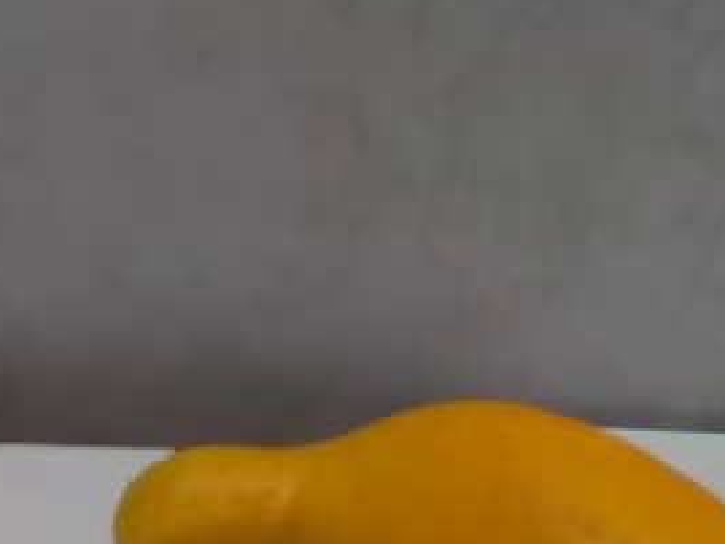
Check whether the distance from the camera to the surface at (246, 364) is below 200 cm. Write 1 for yes and 0 for no.
Answer: 1
How far from the camera would you say the surface at (257, 206) is?
Answer: The camera is 57.2 cm from the surface at (257, 206).
Guess how far the surface at (521, 79) is from the lens.
Answer: 57.3 cm from the camera.
In the actual world, the surface at (289, 176) is how far from the surface at (233, 329)?
Answer: Straight line: 6.6 cm.
What is the distance between the camera and the surface at (491, 63)?
Answer: The depth is 56.6 cm.
Please report the distance between the lens and the surface at (233, 329).
Answer: Its depth is about 60.0 cm.
Say the depth of the surface at (289, 176).
Answer: It's about 56.9 cm away.
Depth reading at the surface at (195, 321)?
Answer: I'd say 59.4 cm.
